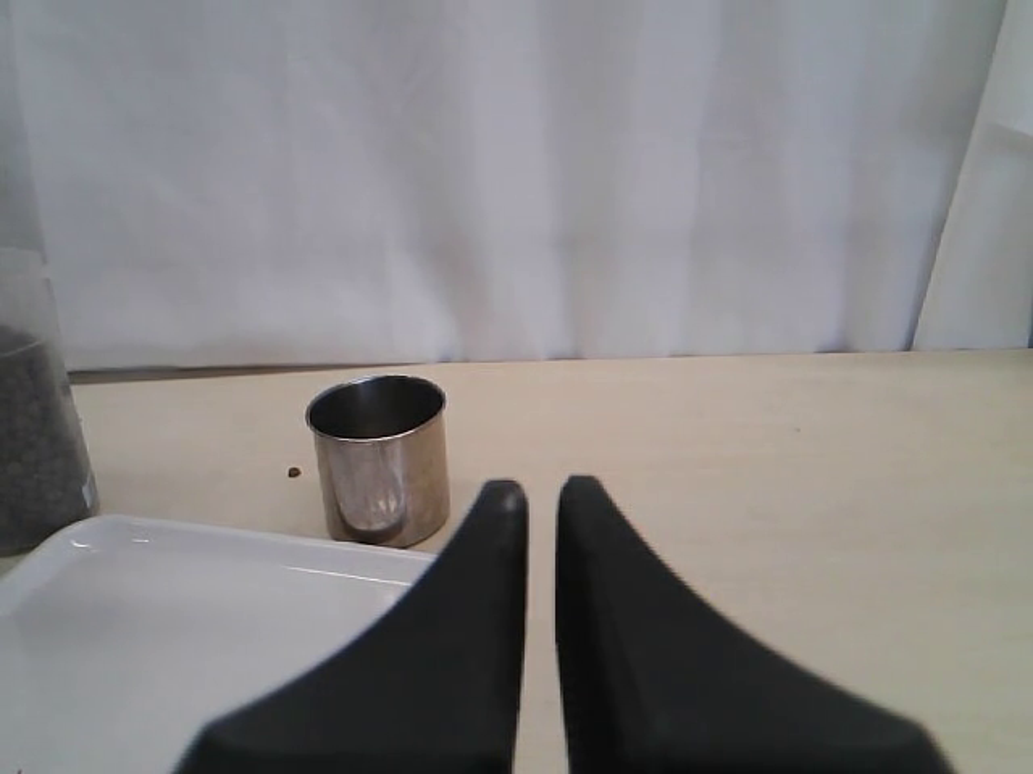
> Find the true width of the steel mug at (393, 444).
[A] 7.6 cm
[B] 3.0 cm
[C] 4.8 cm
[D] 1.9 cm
A
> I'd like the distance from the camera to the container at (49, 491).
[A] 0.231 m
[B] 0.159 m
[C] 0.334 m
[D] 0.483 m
D
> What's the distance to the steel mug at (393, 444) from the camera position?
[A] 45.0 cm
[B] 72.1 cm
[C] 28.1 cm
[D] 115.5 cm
A
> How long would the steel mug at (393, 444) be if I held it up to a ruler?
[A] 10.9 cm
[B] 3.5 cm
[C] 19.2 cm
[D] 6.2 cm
A
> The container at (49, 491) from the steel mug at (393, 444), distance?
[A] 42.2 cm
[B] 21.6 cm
B
